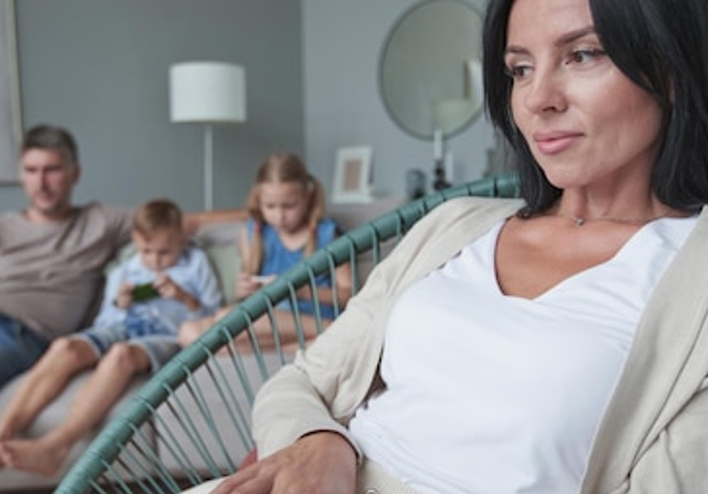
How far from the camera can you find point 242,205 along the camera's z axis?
5.05 meters

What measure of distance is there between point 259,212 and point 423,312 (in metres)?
2.01

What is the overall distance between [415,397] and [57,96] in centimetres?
364

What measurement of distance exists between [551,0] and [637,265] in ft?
0.89

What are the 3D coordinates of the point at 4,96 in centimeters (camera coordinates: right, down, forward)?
(-157, -68, 386)

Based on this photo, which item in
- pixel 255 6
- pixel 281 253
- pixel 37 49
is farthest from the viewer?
pixel 255 6

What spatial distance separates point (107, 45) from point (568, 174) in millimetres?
3840

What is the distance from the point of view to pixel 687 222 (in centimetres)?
89

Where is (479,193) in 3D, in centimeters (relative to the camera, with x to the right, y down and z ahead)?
(17, -7, 123)

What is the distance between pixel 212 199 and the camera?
191 inches

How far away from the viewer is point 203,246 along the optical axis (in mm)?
3012

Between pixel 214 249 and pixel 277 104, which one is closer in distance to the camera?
pixel 214 249

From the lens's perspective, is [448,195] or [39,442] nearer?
[448,195]

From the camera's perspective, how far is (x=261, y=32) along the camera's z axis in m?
5.14

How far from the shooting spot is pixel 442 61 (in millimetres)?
4882

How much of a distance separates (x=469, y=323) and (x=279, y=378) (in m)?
0.27

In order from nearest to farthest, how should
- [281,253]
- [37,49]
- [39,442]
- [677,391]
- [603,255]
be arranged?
[677,391]
[603,255]
[39,442]
[281,253]
[37,49]

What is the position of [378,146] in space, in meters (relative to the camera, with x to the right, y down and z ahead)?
(0.14, -0.58, 5.18)

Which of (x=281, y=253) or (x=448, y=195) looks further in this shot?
(x=281, y=253)

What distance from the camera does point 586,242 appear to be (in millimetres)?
927

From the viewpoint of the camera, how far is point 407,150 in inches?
199

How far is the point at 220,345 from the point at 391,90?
13.3 feet

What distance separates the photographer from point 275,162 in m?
2.76
